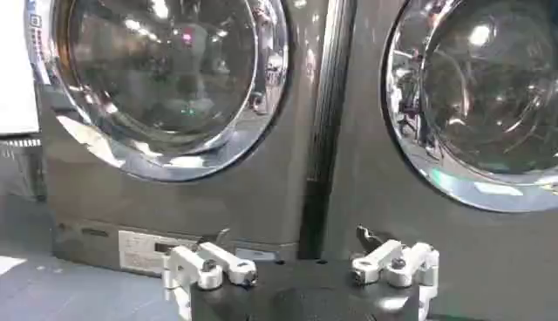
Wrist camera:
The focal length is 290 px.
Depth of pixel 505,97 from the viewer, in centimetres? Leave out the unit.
62.5
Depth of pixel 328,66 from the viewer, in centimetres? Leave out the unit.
64.4
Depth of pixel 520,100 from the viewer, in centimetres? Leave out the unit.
62.4
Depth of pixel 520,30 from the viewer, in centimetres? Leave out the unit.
59.2
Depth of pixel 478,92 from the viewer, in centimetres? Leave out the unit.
62.9
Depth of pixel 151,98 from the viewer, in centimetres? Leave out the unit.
66.1
